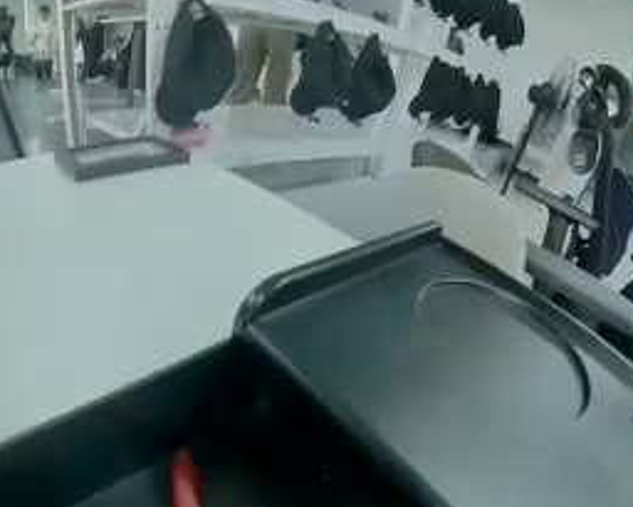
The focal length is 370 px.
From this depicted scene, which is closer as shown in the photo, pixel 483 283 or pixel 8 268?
pixel 483 283

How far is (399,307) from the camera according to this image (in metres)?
0.152

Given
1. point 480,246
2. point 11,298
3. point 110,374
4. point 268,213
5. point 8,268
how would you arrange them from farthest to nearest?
point 480,246 > point 268,213 > point 8,268 > point 11,298 > point 110,374

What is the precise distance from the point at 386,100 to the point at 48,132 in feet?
7.855

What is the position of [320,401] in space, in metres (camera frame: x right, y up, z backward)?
(0.002, -0.043, -0.105)

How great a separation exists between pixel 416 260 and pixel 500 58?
2.191 m

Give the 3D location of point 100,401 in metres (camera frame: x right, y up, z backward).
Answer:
(-0.065, -0.043, -0.093)

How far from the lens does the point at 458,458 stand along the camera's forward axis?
0.096 metres

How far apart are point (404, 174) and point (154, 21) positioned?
1.747 ft

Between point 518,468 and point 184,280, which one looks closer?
point 518,468

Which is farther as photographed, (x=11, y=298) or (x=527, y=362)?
(x=11, y=298)

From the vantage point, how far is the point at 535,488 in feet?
0.302

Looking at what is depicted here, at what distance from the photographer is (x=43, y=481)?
8.6 cm

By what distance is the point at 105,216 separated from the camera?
12.30 inches

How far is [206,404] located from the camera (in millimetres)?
134

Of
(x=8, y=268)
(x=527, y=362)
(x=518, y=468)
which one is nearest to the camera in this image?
(x=518, y=468)

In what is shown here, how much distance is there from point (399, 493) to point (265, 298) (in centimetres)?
7.4

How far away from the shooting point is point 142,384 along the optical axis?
0.103m

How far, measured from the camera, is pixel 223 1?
0.703m

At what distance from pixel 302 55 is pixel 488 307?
91.1 centimetres

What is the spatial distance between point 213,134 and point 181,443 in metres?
0.815

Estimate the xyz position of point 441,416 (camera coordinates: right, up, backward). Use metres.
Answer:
(0.041, -0.049, -0.109)

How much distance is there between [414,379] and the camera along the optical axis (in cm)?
12.0
